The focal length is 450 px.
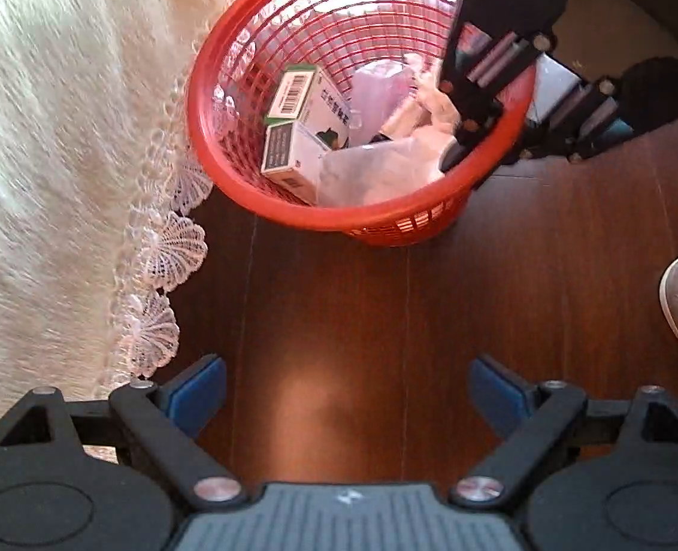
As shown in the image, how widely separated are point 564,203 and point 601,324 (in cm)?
10.9

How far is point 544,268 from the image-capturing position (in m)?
0.34

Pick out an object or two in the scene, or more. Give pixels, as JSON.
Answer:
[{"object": "red mesh basket", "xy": [217, 70]}]

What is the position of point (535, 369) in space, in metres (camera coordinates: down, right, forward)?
(0.076, 0.154, 0.324)

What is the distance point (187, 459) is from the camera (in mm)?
71

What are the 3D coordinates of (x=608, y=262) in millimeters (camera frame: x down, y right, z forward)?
(-10, 229, 331)

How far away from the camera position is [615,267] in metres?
0.33

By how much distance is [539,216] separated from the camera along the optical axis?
35.0 cm

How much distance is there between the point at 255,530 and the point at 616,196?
0.40 metres

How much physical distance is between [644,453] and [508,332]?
0.29 m

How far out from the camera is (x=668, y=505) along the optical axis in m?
0.05

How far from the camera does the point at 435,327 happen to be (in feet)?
1.13

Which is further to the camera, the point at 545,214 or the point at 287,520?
the point at 545,214

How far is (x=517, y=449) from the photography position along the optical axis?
73 mm

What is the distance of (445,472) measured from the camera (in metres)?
0.30

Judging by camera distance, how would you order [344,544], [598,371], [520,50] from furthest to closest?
[598,371] > [520,50] > [344,544]

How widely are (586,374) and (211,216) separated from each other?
340 millimetres

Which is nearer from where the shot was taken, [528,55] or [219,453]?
[528,55]
